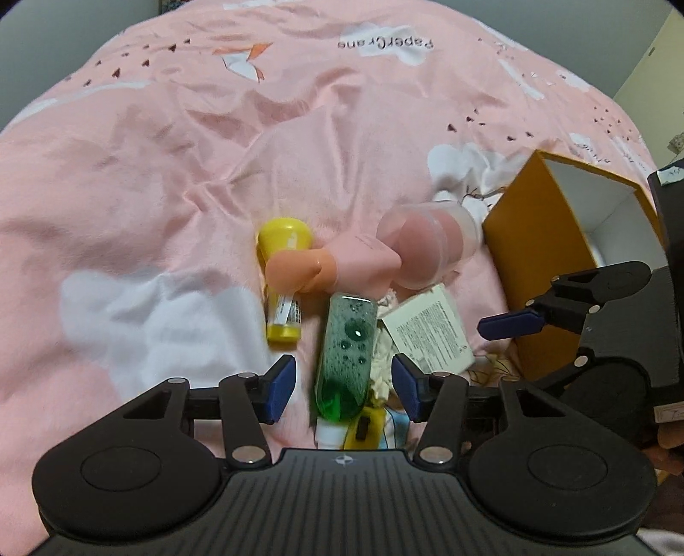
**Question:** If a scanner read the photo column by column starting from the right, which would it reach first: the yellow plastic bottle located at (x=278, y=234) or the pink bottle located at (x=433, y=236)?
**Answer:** the pink bottle

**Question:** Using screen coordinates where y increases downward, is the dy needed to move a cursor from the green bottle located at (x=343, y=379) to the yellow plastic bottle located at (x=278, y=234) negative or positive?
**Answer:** negative

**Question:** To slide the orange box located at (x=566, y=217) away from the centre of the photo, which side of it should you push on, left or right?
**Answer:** left

